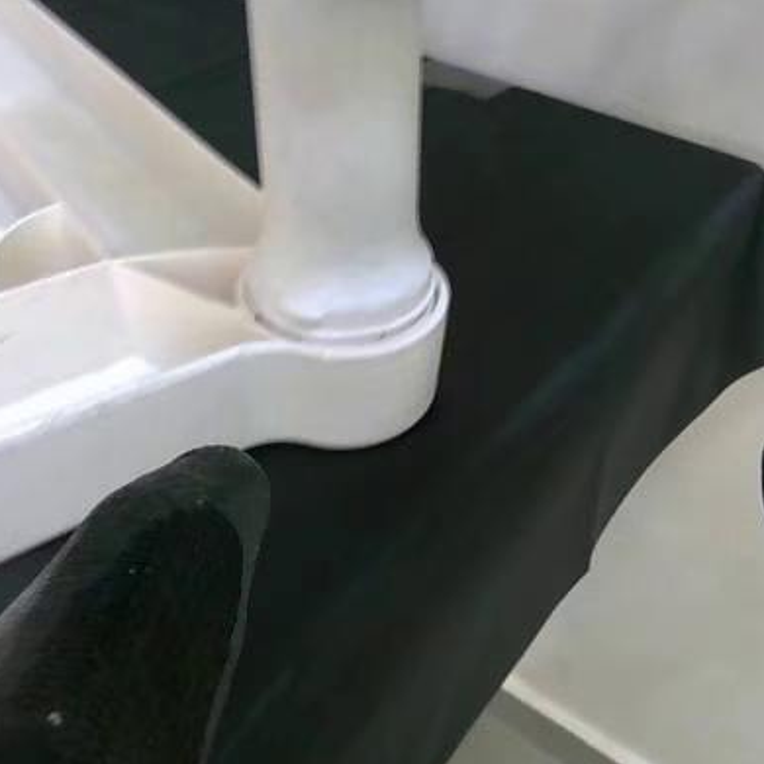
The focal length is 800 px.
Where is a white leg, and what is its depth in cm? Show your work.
Pixel: (343, 263)
Edges: (257, 120), (418, 120)
Apparent size = 418 - 257 = 161 px
Actual size ≈ 4.5 cm
Depth = focal length * actual size / apparent size = 800 * 4.5 / 161 = 22.4 cm
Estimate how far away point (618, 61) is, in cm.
43.0
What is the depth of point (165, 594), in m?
0.071
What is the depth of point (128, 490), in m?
0.079
